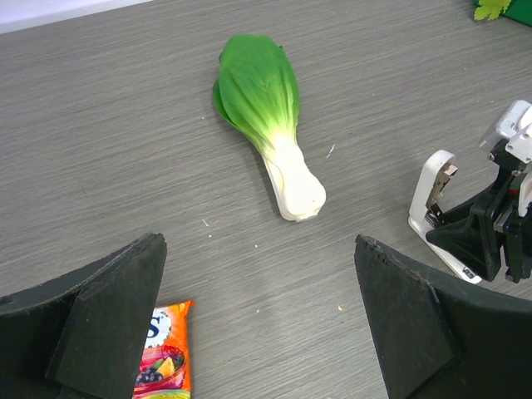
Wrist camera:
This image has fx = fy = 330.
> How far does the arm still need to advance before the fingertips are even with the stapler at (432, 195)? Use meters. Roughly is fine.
0.14
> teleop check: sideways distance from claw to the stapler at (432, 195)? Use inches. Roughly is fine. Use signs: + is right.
+7
